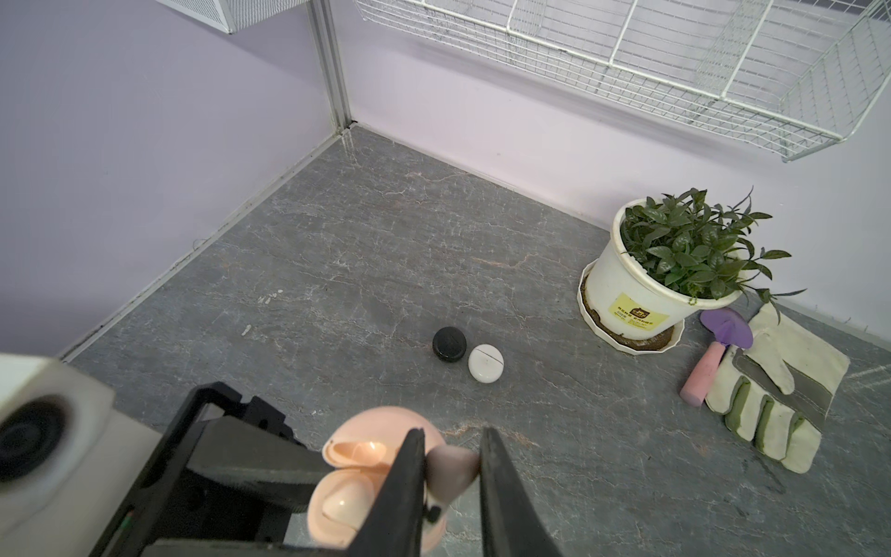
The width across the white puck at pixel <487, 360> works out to 49 mm.
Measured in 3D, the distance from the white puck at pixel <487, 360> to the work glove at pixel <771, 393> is 414 mm.
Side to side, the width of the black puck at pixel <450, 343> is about 49 mm.
